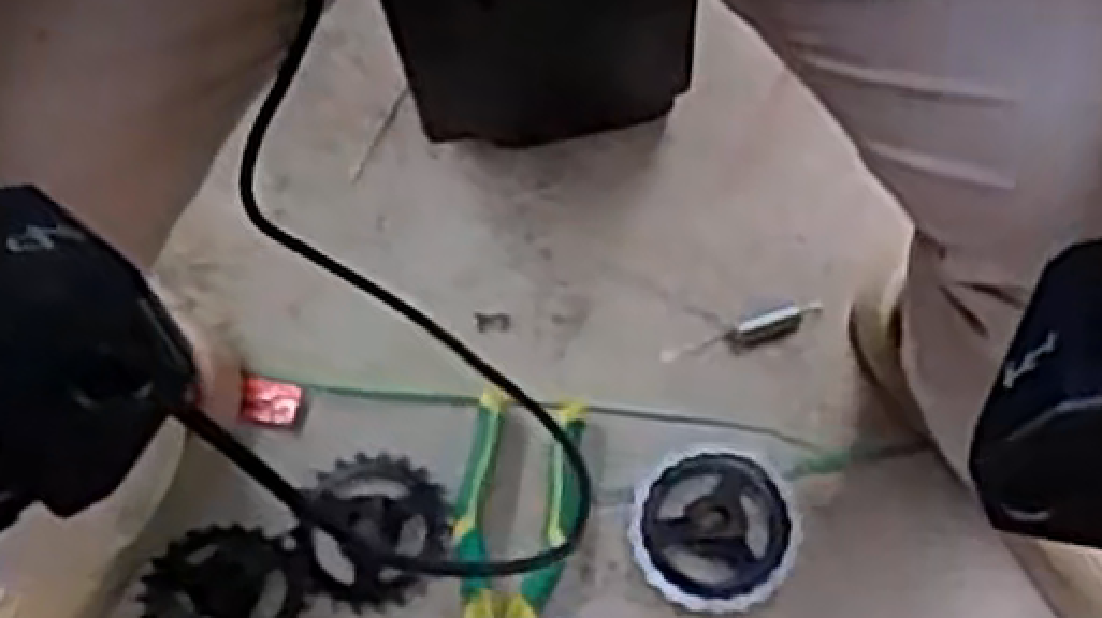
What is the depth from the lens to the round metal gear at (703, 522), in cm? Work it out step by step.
Edges: (627, 531), (799, 531)
Actual span across the line of sight ≈ 9.1 cm
Apparent span = 799 − 627 = 172 px
Focal length ≈ 1570 px
Distance from the camera = focal length × actual span ÷ apparent span = 1570 × 9.1 ÷ 172 = 83.1 cm
